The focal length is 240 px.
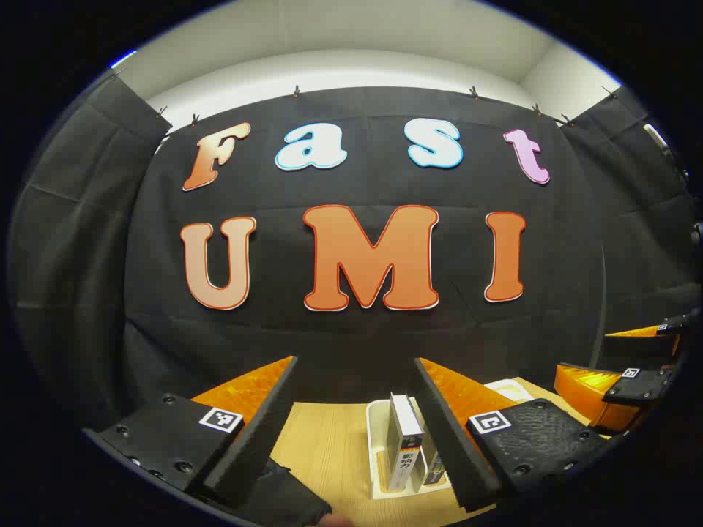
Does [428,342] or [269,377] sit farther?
[428,342]

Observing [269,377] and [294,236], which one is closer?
[269,377]

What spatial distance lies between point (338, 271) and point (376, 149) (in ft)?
1.48

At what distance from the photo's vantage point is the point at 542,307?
611 mm

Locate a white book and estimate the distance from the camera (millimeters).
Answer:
(405, 432), 240 millimeters

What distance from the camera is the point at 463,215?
629 millimetres

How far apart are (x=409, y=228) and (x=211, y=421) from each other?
65.0 centimetres

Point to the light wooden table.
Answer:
[326, 446]

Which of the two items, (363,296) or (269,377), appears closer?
(269,377)

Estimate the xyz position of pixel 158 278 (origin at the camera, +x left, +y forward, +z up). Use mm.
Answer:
(743, 675, -61)

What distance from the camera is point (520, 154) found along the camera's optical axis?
61.0 cm

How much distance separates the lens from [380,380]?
67.1 cm

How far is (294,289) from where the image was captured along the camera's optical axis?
66.4 cm

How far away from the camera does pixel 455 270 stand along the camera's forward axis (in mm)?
639

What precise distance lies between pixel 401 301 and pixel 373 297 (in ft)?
0.27

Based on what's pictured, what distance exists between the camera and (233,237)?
2.200 ft

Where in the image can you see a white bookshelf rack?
[376, 446]

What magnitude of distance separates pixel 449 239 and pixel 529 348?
561mm

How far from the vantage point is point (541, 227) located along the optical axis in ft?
2.02

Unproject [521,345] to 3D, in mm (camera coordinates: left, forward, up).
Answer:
(-600, 621, -325)
